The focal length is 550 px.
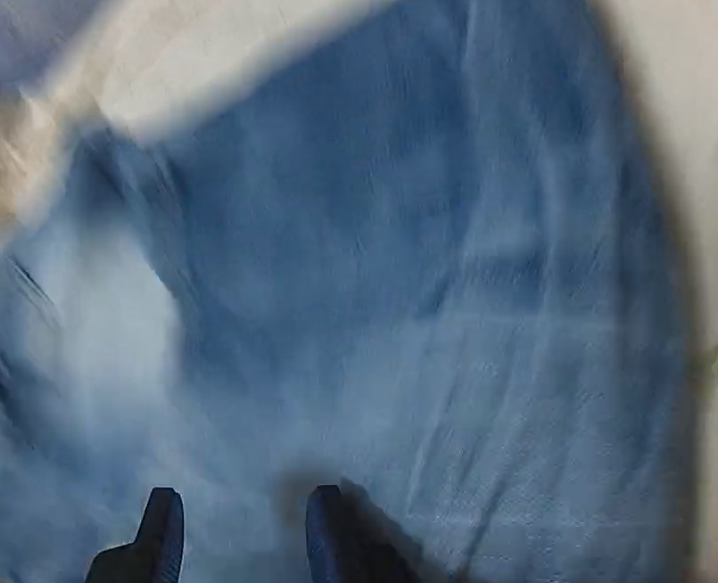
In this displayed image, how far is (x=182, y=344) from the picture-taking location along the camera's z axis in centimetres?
18.6

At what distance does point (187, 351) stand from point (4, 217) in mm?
401

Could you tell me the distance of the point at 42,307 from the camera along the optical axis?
0.798 feet

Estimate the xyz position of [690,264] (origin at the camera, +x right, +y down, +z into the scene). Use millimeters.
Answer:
(70, -8, 99)

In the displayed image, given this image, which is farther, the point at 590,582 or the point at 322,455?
the point at 322,455

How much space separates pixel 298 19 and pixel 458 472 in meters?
0.203

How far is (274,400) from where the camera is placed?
0.502 ft

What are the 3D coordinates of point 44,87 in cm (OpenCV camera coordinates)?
(-33.0, -23.8, 50.2)

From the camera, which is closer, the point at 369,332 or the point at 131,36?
the point at 369,332

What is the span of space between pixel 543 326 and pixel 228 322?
4.00 inches

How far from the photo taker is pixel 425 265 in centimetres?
13.4

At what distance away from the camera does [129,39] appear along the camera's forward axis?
0.390m

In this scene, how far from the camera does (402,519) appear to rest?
116 mm

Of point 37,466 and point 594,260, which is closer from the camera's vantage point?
point 594,260

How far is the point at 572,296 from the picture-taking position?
108mm

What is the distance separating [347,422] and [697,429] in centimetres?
8.4

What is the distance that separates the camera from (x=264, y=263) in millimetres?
167
